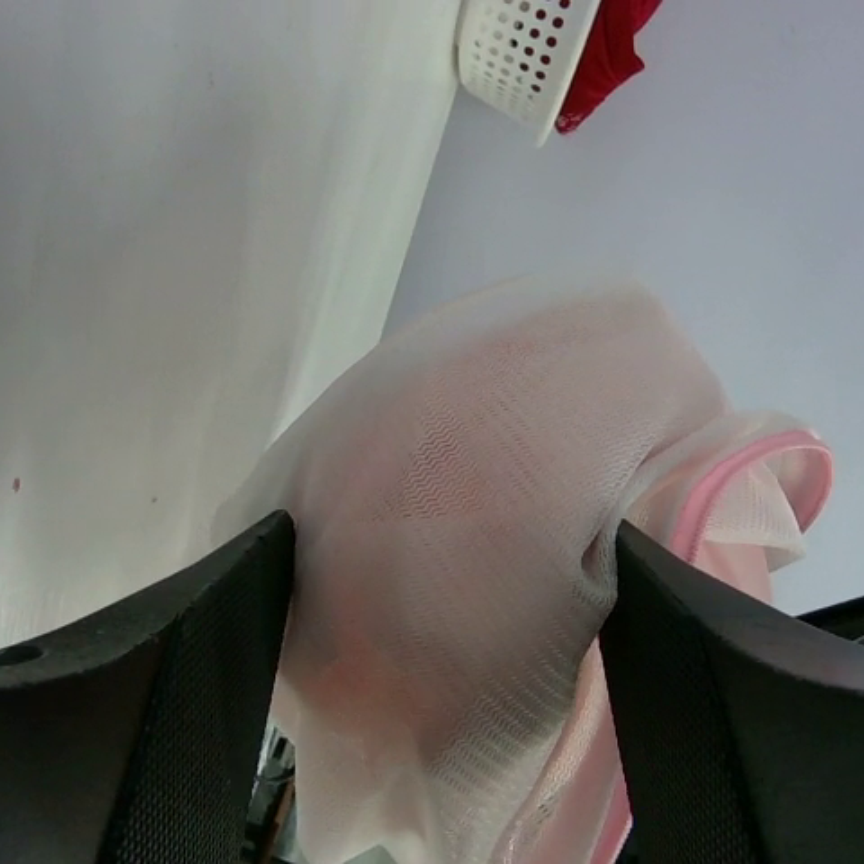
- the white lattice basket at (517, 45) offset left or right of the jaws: Right 55 mm
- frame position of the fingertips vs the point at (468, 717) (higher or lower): Higher
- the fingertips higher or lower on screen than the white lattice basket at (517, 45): Lower
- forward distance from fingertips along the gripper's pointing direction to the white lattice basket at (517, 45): 439 mm
